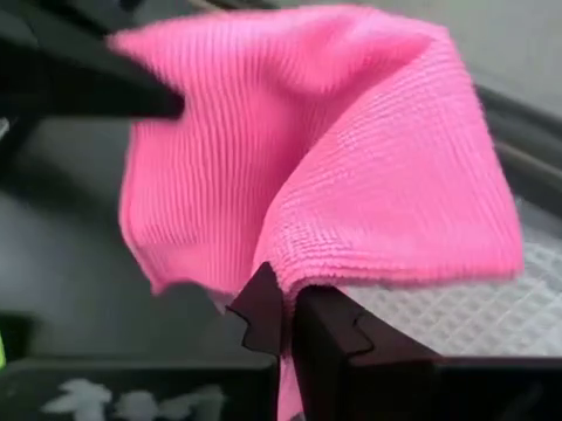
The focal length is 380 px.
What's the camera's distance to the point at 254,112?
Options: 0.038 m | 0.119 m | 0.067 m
0.119 m
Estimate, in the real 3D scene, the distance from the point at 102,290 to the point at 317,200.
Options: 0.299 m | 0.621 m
0.299 m
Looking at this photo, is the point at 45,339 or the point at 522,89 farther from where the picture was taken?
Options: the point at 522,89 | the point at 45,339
the point at 45,339
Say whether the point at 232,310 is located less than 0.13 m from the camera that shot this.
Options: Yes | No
Yes
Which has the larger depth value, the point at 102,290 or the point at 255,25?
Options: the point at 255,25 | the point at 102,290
the point at 102,290
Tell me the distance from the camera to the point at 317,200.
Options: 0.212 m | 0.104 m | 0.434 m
0.104 m
